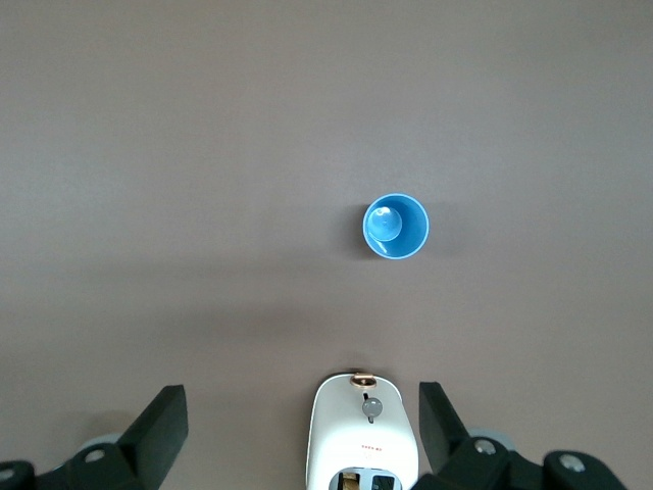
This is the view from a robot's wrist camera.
I want to know how far the point at (181, 210) is from the camera.
A. 12.6 inches
B. 6.6 inches
C. 44.8 inches
D. 23.7 inches
Answer:
D. 23.7 inches
Give me the range from the camera to the point at (518, 19).
A. 22.3 inches
B. 12.6 inches
C. 39.6 inches
D. 70.1 inches
Answer:
A. 22.3 inches
Camera-to-point at (330, 276) range?
A. 11.1 inches
B. 5.1 inches
C. 24.0 inches
Answer:
C. 24.0 inches
I want to know how far the point at (509, 106) is from the camera.
A. 14.3 inches
B. 36.4 inches
C. 22.9 inches
Answer:
C. 22.9 inches
How far from the camera would you say the point at (30, 112) is?
A. 2.7 inches
B. 5.6 inches
C. 11.4 inches
D. 23.2 inches
Answer:
D. 23.2 inches
What's the range from the camera to the point at (614, 463)?
A. 24.9 inches
B. 62.5 inches
C. 98.9 inches
D. 39.4 inches
Answer:
A. 24.9 inches
Need depth of the point at (290, 328) from the camera.
A. 24.3 inches
B. 52.9 inches
Answer:
A. 24.3 inches
